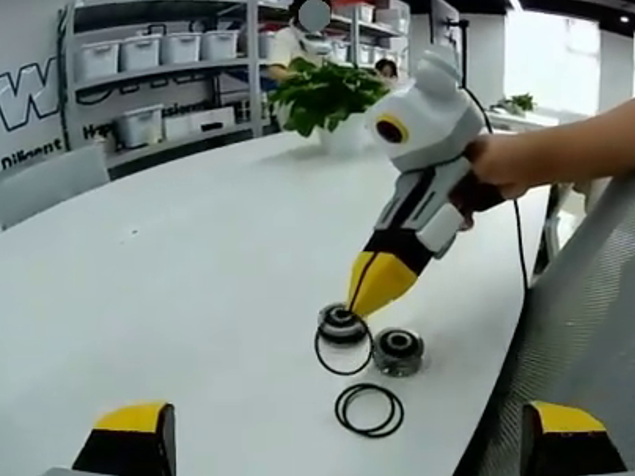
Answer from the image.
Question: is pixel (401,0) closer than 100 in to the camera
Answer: No.

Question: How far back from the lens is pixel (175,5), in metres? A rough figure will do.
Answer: About 1.90 m.

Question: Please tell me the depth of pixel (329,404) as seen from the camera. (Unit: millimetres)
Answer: About 222 mm.

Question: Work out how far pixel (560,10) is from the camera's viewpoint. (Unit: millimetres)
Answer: About 3361 mm.

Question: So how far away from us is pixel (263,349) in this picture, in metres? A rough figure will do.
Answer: About 0.28 m.

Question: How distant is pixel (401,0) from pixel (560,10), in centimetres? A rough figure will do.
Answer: About 275 cm.

